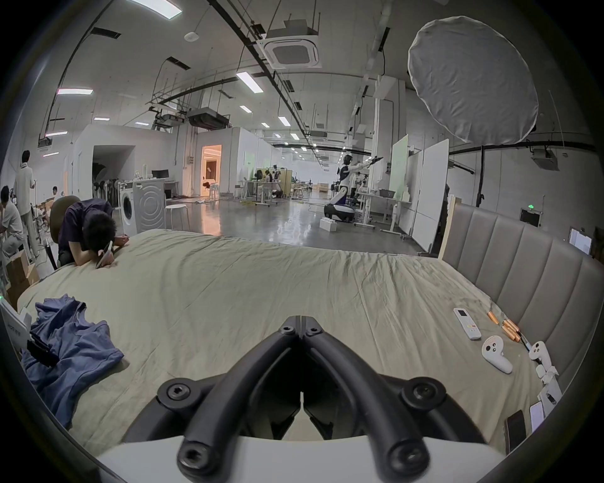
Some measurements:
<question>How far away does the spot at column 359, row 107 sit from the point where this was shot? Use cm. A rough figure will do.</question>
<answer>It's 523 cm away.</answer>
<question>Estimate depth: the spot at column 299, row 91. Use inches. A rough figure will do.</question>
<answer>Depth: 205 in.</answer>
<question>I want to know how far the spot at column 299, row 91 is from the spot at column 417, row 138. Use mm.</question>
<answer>I get 4729 mm.</answer>
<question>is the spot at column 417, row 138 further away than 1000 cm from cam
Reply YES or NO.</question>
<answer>NO.</answer>
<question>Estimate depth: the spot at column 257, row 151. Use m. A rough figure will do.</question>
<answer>About 6.70 m.</answer>
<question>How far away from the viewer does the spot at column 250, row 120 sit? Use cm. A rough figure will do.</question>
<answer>The depth is 631 cm.</answer>
